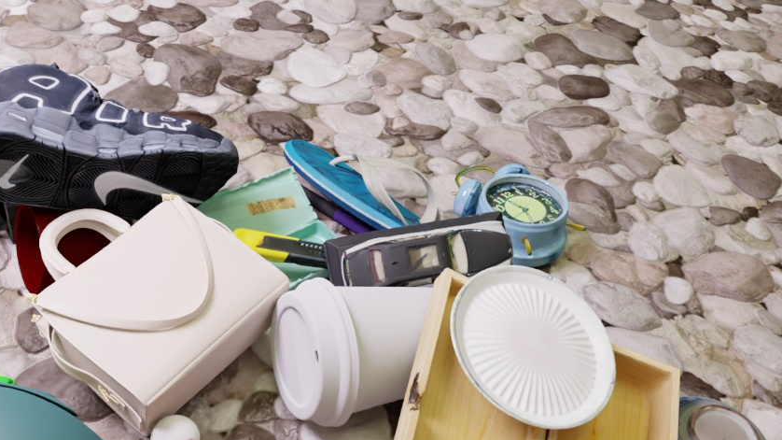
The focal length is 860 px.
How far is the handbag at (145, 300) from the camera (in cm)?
76.2
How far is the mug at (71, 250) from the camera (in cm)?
82.6
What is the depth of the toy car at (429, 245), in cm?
85.1
